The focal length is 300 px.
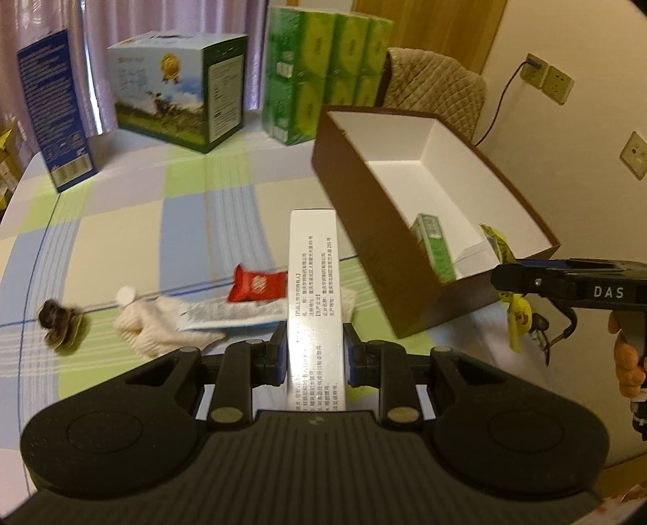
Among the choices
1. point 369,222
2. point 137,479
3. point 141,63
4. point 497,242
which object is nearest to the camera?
point 137,479

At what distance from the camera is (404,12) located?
0.53 metres

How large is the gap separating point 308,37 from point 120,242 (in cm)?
42.8

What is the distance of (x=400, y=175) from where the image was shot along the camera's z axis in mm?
548

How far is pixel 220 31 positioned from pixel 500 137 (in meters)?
1.24

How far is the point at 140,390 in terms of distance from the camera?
6.2cm

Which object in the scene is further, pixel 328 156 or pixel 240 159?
pixel 240 159

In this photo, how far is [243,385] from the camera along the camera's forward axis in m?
0.07

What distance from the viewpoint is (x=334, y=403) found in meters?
0.12

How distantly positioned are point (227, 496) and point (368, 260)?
0.35 m

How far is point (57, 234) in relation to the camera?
1.124 feet

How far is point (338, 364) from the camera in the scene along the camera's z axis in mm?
127

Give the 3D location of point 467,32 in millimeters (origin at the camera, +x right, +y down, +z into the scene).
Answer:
(438, -647, 612)

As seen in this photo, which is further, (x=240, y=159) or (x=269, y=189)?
(x=240, y=159)

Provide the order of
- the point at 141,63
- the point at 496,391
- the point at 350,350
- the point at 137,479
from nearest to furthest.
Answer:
the point at 137,479 < the point at 496,391 < the point at 350,350 < the point at 141,63

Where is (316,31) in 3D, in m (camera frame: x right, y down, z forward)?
(0.000, -0.369, 0.397)

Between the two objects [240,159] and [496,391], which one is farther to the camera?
[240,159]

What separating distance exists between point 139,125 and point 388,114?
494 millimetres

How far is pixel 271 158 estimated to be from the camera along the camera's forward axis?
0.52 m

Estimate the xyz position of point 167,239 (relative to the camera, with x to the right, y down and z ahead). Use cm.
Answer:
(-20.1, -2.2, 37.5)

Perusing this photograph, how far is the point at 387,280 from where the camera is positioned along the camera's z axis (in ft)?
1.10

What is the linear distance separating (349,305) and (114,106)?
2.069ft

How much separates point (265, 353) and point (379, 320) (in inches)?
10.37
